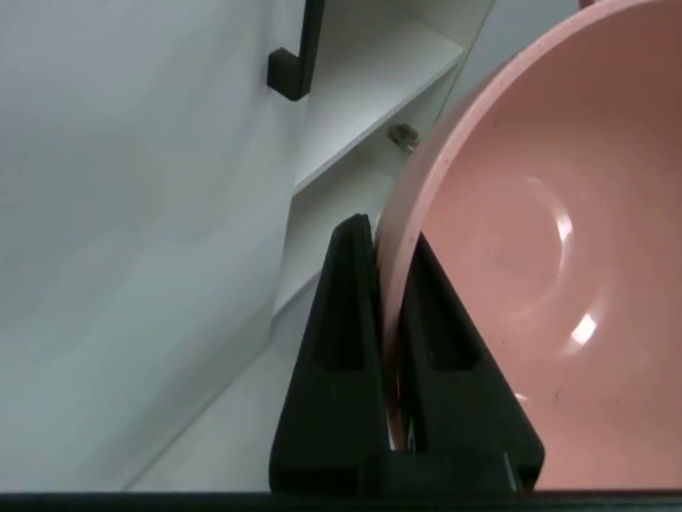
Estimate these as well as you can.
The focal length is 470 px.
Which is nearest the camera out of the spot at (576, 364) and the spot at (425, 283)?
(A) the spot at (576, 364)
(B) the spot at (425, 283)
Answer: (B) the spot at (425, 283)
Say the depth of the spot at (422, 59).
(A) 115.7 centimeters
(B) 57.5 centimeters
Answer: (B) 57.5 centimeters
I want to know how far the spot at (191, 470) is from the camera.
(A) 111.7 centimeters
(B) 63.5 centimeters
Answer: (B) 63.5 centimeters
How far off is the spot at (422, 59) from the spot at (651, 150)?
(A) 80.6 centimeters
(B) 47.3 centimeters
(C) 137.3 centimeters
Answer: (B) 47.3 centimeters
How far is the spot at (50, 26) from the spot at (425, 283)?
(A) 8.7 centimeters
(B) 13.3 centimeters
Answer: (B) 13.3 centimeters
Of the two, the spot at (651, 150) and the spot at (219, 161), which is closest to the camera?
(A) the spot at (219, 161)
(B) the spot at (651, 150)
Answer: (B) the spot at (651, 150)
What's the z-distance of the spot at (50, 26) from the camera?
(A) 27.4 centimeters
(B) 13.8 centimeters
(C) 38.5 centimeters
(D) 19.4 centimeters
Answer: (B) 13.8 centimeters
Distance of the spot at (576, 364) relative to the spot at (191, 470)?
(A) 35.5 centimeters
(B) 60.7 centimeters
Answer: (B) 60.7 centimeters
